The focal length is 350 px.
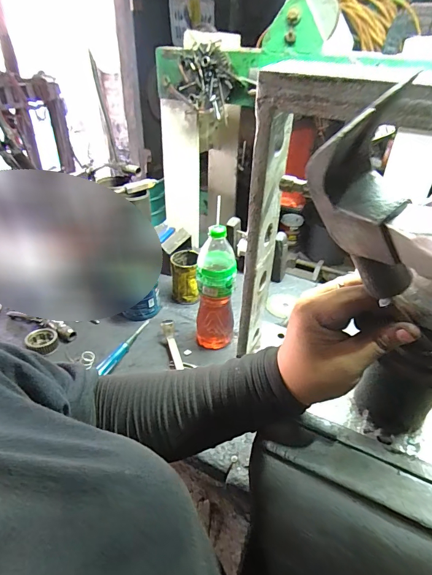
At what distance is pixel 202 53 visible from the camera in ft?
3.034

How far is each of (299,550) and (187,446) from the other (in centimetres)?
11.7

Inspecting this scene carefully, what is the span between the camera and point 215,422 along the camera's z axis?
12.23 inches

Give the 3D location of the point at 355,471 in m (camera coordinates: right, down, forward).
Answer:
(0.110, 0.145, 0.278)

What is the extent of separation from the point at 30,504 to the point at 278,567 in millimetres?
210

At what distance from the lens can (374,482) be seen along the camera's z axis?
272 mm

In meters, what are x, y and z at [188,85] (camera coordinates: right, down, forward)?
(-0.076, -0.552, 0.968)

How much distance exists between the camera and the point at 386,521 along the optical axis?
0.256m

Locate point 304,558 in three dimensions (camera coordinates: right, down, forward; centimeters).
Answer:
(6.5, 20.1, 26.3)

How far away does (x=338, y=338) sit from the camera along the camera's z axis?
0.805ft

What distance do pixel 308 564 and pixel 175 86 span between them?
1049 millimetres

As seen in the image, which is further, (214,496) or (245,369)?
(214,496)

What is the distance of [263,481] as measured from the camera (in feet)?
0.958

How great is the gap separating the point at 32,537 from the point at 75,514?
2.1 centimetres

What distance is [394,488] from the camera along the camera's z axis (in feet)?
0.881

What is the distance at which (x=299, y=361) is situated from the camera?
0.259m

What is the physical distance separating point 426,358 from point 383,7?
1068 millimetres

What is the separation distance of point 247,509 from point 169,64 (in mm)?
1065

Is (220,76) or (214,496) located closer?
(214,496)

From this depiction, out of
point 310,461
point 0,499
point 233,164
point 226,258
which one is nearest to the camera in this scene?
point 0,499

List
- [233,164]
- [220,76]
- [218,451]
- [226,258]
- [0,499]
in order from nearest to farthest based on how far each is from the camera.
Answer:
[0,499], [218,451], [226,258], [220,76], [233,164]

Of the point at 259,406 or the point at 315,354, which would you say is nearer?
the point at 315,354

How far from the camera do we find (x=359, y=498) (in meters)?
0.266
